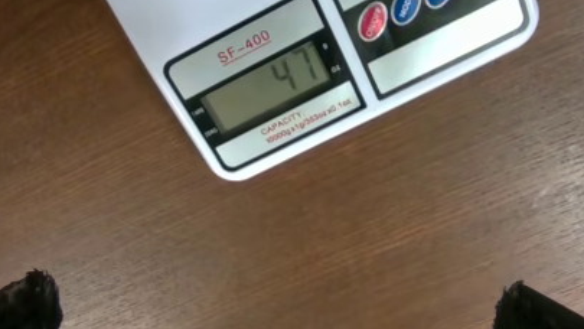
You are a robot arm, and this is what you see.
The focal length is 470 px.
- Find the depth of the scale at x=300, y=39.
- Approximately 189 millimeters.
- To center the scale at x=300, y=39 on the gripper's axis, what sideways and vertical motion is required?
- Right by 6 millimeters and up by 26 millimeters.
